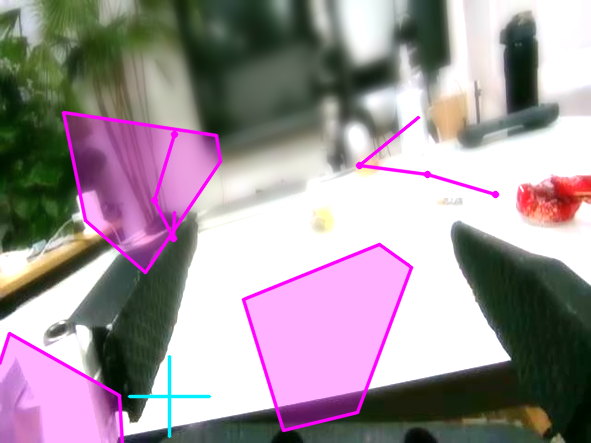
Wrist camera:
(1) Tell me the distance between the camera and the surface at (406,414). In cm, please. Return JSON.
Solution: {"answer_cm": 23}
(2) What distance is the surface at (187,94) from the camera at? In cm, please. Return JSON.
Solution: {"answer_cm": 253}
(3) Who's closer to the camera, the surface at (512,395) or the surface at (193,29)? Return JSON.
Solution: {"answer": "surface at (512,395)"}
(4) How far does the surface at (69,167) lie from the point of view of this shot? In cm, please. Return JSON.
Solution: {"answer_cm": 232}
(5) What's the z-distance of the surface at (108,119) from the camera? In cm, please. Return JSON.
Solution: {"answer_cm": 226}
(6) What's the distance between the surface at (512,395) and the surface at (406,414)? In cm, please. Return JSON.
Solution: {"answer_cm": 8}
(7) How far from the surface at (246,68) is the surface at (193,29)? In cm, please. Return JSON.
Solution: {"answer_cm": 46}
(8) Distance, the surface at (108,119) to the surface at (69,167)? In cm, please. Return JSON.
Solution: {"answer_cm": 44}
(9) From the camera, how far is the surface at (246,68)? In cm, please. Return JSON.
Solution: {"answer_cm": 233}
